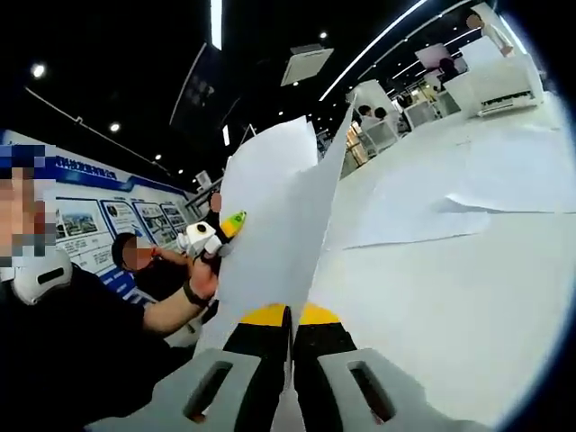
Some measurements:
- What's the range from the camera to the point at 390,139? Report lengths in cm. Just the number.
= 233.7
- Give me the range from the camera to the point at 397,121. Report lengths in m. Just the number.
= 2.233
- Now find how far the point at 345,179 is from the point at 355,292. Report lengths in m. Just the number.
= 0.572
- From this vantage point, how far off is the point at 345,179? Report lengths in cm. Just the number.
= 65.9
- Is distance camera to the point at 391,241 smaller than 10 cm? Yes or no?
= no
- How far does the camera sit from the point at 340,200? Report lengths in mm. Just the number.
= 440
